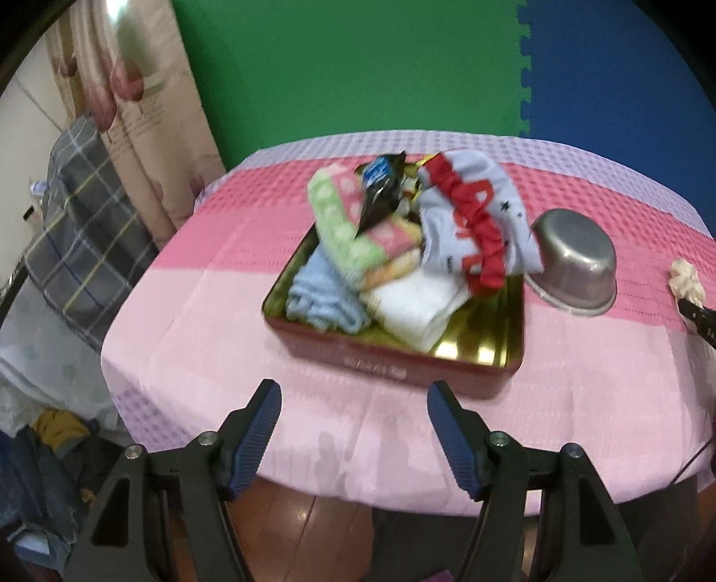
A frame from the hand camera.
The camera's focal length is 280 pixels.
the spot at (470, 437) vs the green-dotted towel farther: The green-dotted towel.
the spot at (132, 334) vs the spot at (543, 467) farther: The spot at (132, 334).
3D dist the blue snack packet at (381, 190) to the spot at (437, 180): 45 millimetres.
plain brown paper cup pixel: Not found.
